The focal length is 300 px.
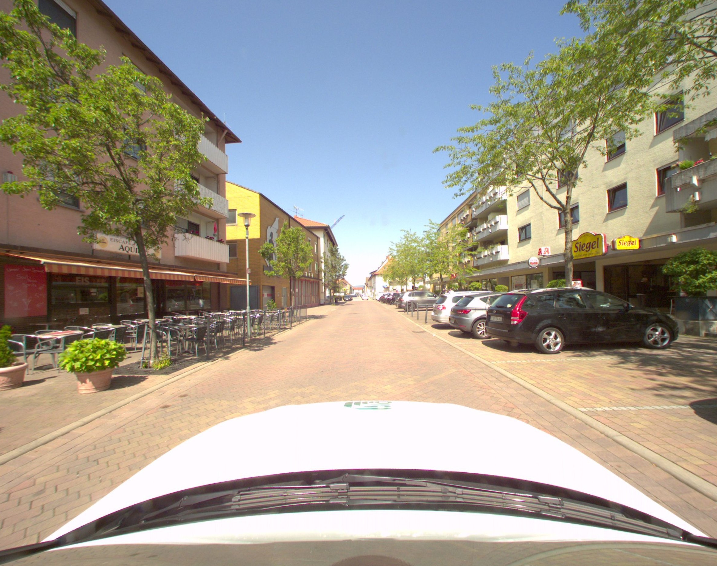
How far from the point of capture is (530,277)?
79.0ft

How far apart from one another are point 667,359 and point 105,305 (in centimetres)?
1680

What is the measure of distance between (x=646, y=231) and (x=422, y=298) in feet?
43.4

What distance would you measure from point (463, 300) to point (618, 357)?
4865mm

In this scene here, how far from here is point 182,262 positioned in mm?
15647

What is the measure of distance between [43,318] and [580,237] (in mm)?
21715

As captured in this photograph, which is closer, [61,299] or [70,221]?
[70,221]

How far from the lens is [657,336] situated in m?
6.85

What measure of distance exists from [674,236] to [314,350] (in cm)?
1295

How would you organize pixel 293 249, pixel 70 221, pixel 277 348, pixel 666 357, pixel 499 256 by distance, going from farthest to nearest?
1. pixel 499 256
2. pixel 293 249
3. pixel 70 221
4. pixel 277 348
5. pixel 666 357

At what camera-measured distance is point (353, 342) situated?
935 centimetres

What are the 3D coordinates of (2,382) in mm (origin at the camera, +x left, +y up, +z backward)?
(5891, -1625, -4967)

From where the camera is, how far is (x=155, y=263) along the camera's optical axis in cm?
1389

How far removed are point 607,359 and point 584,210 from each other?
49.5ft

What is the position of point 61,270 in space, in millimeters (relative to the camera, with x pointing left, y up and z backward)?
(7884, 334, -8011)

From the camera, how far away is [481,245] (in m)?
32.9

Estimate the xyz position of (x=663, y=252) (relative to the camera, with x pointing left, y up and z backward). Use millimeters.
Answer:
(-13299, 1308, -12649)

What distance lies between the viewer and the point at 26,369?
5.16m

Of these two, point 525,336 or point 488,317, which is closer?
point 525,336

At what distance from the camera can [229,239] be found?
25.1 metres

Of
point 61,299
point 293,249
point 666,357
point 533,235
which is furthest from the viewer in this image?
point 533,235

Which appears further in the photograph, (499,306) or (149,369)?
(499,306)

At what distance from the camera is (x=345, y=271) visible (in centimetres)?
4312
